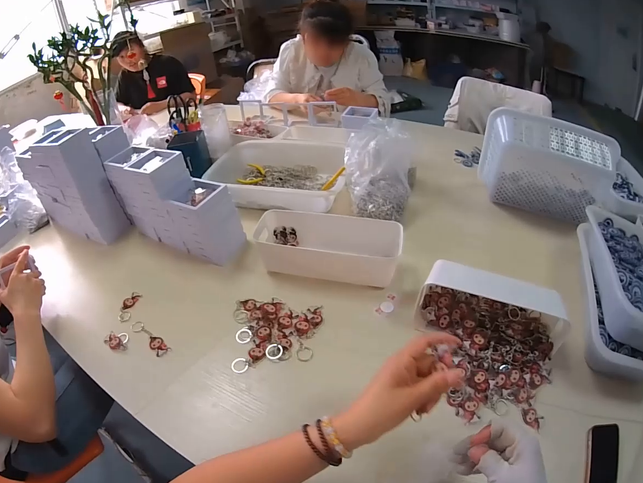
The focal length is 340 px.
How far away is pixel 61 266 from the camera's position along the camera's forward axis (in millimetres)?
643

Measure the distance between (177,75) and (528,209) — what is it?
1.77m

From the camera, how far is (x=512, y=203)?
2.376 feet

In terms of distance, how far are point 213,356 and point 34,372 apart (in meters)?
0.30

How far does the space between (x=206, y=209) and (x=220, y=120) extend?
0.38 metres

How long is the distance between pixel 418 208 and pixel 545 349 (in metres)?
0.40

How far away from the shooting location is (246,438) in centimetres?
38.5

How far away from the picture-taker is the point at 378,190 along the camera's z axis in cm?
69.7

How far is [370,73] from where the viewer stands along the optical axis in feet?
3.96

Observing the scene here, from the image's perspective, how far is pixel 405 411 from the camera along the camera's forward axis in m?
0.28

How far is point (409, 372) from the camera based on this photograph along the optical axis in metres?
0.30

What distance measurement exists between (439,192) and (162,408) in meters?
0.71

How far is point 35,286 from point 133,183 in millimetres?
284

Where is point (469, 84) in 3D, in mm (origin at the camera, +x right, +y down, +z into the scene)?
(664, -639, 1232)

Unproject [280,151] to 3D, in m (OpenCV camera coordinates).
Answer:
(-0.105, -0.239, 0.875)

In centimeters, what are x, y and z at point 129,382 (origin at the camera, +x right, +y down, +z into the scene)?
(-28.7, 22.6, 43.4)

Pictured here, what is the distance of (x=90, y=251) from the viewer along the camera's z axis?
2.245 feet

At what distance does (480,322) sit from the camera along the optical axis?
0.48m
